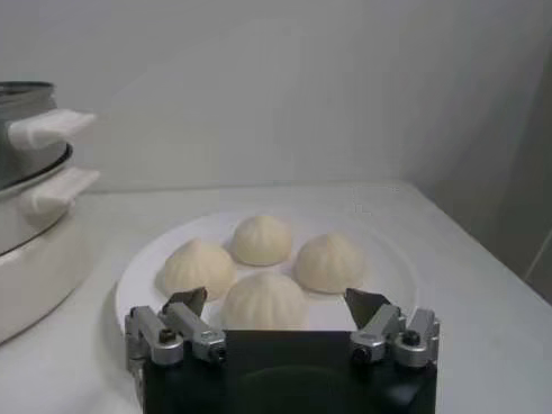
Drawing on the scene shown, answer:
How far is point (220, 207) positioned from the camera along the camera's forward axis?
2.017ft

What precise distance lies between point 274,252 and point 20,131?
27.9 cm

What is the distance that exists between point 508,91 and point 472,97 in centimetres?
6.1

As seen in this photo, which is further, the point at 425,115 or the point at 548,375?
the point at 425,115

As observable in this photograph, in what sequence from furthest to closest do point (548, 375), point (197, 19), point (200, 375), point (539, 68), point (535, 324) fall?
point (539, 68), point (197, 19), point (535, 324), point (548, 375), point (200, 375)

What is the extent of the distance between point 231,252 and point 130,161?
1.042ft

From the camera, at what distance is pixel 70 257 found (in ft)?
1.29

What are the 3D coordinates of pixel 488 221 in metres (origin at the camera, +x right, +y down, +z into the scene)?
(0.421, 0.028, 0.756)

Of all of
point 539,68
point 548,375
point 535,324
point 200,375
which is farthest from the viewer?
point 539,68

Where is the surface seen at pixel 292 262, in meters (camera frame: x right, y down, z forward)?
(0.020, 0.068, 0.458)

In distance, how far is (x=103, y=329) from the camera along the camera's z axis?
14.01 inches

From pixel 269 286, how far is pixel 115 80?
0.48 metres

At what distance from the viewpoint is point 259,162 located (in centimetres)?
68.3

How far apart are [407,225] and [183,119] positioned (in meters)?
0.41

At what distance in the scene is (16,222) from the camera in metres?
0.32

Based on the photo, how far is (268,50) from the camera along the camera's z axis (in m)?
0.61

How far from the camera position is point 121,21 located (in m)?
0.58

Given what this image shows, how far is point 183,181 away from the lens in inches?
27.17

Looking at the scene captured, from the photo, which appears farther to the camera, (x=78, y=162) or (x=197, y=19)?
(x=78, y=162)

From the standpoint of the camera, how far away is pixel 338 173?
699 millimetres

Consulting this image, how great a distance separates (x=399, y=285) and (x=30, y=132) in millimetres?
380

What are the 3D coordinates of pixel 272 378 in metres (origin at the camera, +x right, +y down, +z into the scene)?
(-0.001, 0.062, 0.134)

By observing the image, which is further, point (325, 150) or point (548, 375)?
point (325, 150)
